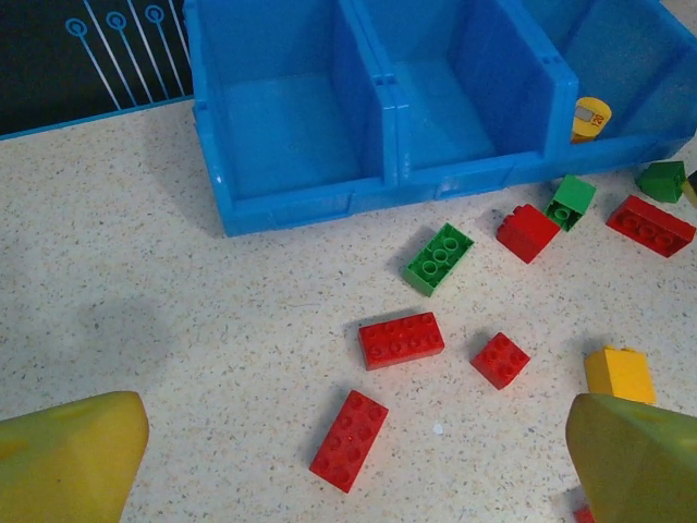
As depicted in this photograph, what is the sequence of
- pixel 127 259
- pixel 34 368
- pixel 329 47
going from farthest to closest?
pixel 329 47 > pixel 127 259 > pixel 34 368

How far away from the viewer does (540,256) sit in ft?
1.321

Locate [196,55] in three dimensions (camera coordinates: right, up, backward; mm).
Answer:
(-129, 175, -358)

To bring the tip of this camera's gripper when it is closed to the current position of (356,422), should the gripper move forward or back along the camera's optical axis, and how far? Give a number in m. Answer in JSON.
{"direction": "forward", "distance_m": 0.215}

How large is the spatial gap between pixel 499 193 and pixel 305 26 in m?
0.273

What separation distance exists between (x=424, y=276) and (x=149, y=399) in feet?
0.795

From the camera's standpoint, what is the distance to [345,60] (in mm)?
423

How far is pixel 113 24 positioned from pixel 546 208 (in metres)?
0.462

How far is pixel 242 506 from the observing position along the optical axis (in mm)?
295

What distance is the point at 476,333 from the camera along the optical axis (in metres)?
0.363

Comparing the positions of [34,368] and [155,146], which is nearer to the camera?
[34,368]

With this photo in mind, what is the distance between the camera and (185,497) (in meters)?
0.296

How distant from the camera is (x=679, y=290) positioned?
391 millimetres

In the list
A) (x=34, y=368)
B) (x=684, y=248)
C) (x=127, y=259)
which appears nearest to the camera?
(x=34, y=368)

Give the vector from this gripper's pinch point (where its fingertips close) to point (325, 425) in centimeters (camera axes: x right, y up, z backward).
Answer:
(-1.9, -9.1, -23.0)

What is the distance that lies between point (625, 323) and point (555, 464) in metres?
0.145

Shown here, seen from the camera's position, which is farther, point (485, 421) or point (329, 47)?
point (329, 47)

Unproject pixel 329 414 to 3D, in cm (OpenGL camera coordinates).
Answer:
(-1.5, -11.9, -32.7)

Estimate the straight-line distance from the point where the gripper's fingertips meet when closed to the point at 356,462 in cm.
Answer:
22.8

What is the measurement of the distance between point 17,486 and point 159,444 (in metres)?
0.287

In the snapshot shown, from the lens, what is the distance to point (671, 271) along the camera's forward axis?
1.314 feet

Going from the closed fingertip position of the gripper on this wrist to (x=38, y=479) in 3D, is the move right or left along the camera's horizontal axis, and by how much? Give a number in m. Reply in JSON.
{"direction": "left", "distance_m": 0.048}

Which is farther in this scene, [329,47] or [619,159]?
[329,47]

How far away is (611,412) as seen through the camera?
3.07 inches

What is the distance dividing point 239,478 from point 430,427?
14.7 centimetres

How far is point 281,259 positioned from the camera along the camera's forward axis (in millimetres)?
389

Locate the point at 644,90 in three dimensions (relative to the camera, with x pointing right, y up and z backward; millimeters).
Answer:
(313, 180, -443)
